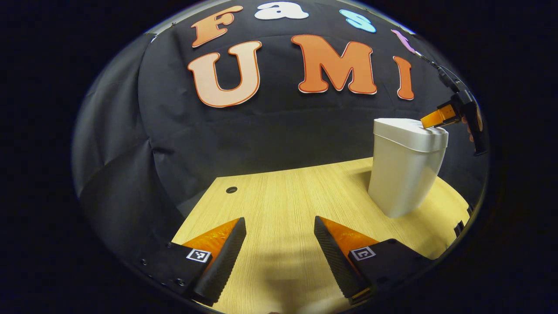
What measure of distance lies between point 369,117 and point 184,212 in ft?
3.625

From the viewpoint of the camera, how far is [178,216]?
1.743 feet

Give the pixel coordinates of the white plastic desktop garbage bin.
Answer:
(403, 170)

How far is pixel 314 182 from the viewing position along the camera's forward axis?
0.579 metres

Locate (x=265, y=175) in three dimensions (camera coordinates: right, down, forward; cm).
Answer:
(-6.7, 8.6, 69.0)

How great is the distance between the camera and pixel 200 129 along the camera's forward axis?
54.4cm

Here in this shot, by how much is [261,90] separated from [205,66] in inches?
10.89

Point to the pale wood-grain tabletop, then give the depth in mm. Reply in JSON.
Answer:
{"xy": [279, 196], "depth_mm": 538}

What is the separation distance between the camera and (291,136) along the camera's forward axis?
606mm

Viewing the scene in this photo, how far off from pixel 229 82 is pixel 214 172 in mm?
497

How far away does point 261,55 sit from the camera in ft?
1.271

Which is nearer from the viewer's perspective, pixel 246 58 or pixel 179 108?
pixel 246 58

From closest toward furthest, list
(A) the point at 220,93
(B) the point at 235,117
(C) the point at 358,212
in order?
1. (C) the point at 358,212
2. (A) the point at 220,93
3. (B) the point at 235,117

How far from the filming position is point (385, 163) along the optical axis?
338mm

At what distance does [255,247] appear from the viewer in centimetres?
32.5

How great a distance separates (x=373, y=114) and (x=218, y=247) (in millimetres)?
778

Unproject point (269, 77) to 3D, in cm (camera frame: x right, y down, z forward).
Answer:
(-3.6, -36.1, 44.5)

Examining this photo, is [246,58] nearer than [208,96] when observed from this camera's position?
Yes

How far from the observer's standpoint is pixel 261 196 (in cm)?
55.1
